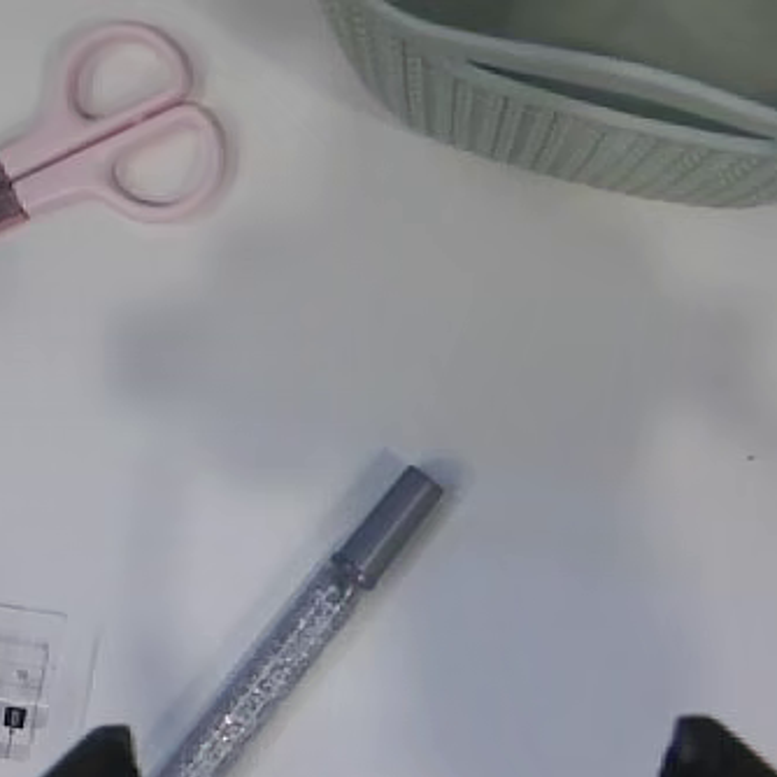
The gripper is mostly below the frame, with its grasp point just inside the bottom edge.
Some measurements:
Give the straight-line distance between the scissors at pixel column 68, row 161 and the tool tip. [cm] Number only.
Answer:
22.7
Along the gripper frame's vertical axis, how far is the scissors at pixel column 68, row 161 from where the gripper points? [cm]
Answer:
3.4 up
